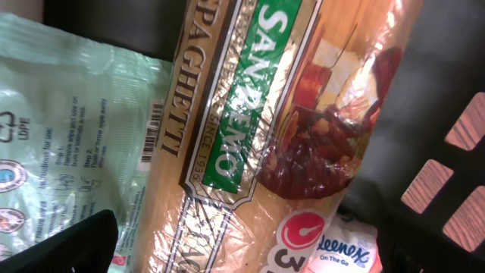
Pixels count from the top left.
<question>To grab the pale green plastic packet at (x=68, y=129), should the operator jog the gripper to the left or right, as seen in the camera image?</question>
<answer>Left</answer>
<question>If the Kleenex tissue pack at (x=345, y=246) were nudged slightly leftward in the image, would it get farther sideways from the pale green plastic packet at (x=68, y=129)?</question>
<answer>No</answer>
<question>In a depth visualization where nearer surfaces are drawn brighter, which would appear darker, the Kleenex tissue pack at (x=345, y=246) or the pale green plastic packet at (x=68, y=129)?</question>
<answer>The Kleenex tissue pack</answer>
<question>Scanning this photo from bottom to top, which do you reach first, the Kleenex tissue pack at (x=345, y=246) or the pale green plastic packet at (x=68, y=129)?</question>
<answer>The Kleenex tissue pack</answer>
<question>Which side of the Kleenex tissue pack at (x=345, y=246), right or left from the camera's view, can a gripper come in from sideways with no risk of bumping the San Remo spaghetti pack at (x=258, y=129)?</question>
<answer>Right</answer>
